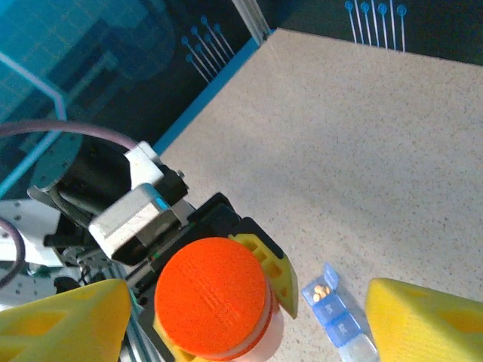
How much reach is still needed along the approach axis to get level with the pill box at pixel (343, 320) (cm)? For the fingertips to be even with the pill box at pixel (343, 320), the arm must advance 19.3 centimeters.
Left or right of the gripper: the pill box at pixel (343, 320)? The pill box at pixel (343, 320) is positioned to the gripper's right.
